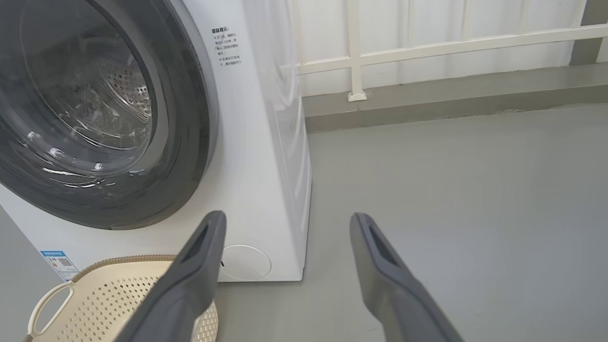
Estimate the distance between the camera and the spot at pixel (379, 92).
A) 78.7 inches
B) 49.3 inches
B)
Would you say the spot at pixel (452, 189) or the white railing at pixel (444, 45) is farther from the camera?
A) the white railing at pixel (444, 45)
B) the spot at pixel (452, 189)
A)
Can you tell if the spot at pixel (173, 45) is more than 7 inches away from the camera?
A) Yes
B) No
A)
How far is the spot at pixel (536, 234) from where the picture was taken?
A) 25.7 inches
B) 16.1 inches
C) 6.2 inches
D) 10.0 inches
A)
